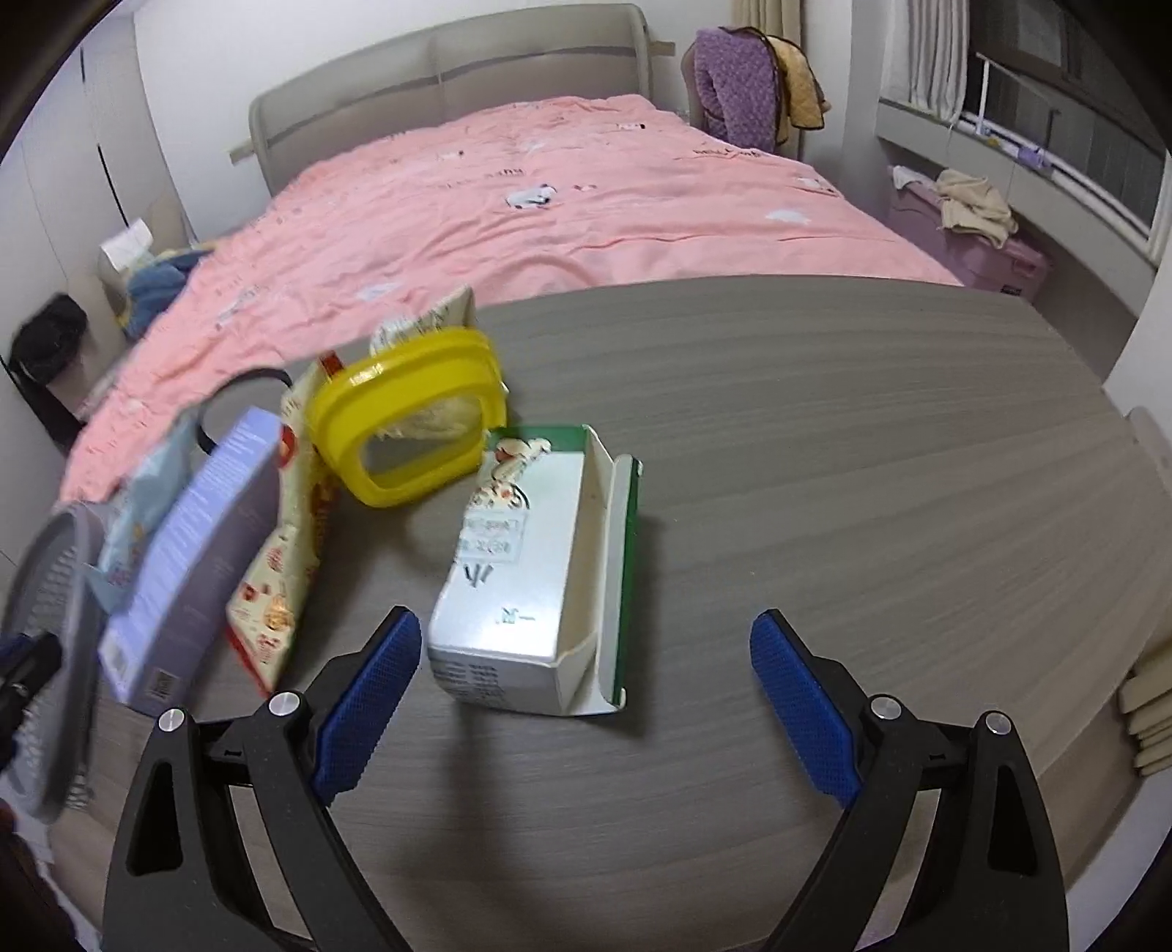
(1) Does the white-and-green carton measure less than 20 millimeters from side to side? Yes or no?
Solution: No.
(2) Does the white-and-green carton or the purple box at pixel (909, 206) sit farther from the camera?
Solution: The purple box.
